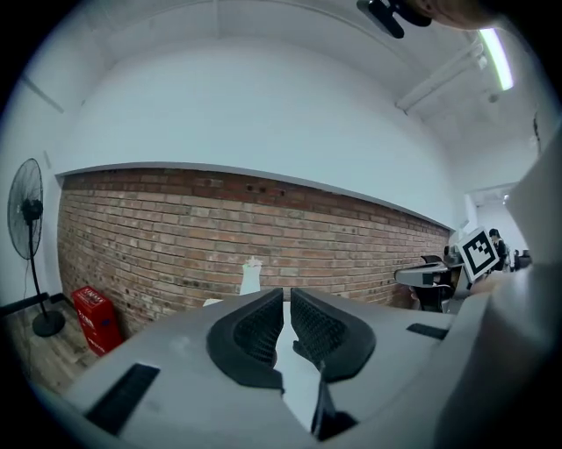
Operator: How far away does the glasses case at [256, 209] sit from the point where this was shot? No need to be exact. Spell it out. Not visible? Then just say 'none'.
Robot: none
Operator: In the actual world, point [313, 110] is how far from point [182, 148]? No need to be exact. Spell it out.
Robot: Eighty-two centimetres.
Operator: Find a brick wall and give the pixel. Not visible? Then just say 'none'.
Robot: [176, 228]
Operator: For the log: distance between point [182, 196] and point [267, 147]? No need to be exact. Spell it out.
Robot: Fifty-five centimetres.
